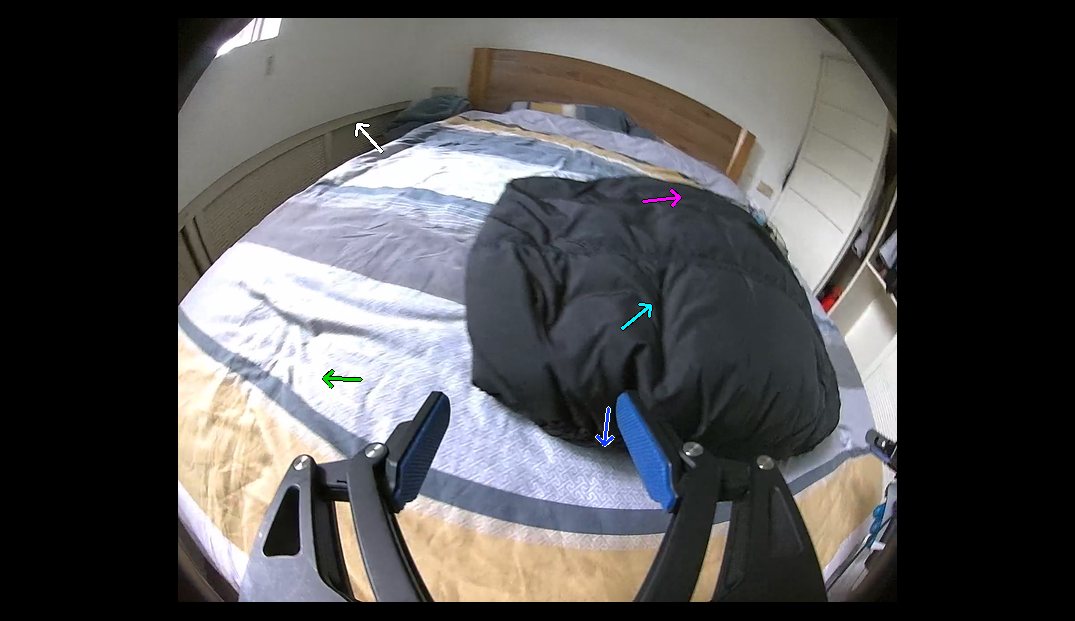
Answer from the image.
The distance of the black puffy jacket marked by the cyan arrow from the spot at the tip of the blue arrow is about eleven centimetres.
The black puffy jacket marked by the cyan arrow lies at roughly nineteen centimetres from the camera.
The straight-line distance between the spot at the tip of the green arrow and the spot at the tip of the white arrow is one hundred fifty-six centimetres.
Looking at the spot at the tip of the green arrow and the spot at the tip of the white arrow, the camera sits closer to the spot at the tip of the green arrow.
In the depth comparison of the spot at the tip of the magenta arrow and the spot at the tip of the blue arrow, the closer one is the spot at the tip of the blue arrow.
